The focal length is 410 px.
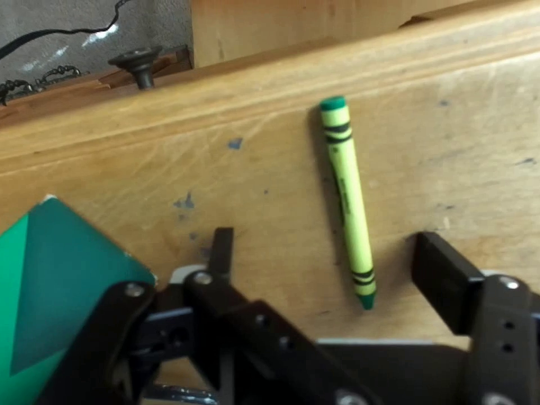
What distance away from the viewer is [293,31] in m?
0.470

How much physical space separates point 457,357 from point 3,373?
108mm

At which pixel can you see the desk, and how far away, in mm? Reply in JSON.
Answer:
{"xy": [502, 141], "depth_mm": 148}

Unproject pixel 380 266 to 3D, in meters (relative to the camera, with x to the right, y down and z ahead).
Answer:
(0.045, 0.026, 0.171)

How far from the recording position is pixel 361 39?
145mm

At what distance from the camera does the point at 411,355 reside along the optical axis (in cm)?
9.3

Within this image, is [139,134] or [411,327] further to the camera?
[411,327]

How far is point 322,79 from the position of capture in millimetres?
143

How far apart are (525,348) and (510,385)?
0.017m

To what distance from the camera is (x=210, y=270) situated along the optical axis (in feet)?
0.406

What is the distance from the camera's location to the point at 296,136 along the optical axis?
0.148 meters

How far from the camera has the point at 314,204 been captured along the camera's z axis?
6.26 inches

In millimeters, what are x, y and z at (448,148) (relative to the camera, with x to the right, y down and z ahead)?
(62, -19, 149)

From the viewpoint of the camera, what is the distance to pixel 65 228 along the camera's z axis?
149 mm

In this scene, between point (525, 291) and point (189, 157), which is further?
point (189, 157)

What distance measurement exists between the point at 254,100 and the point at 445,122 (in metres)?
0.066

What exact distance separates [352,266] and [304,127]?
60 millimetres

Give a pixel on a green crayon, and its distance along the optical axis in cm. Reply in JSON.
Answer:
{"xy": [351, 197], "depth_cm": 15.3}

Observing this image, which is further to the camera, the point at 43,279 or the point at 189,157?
the point at 189,157
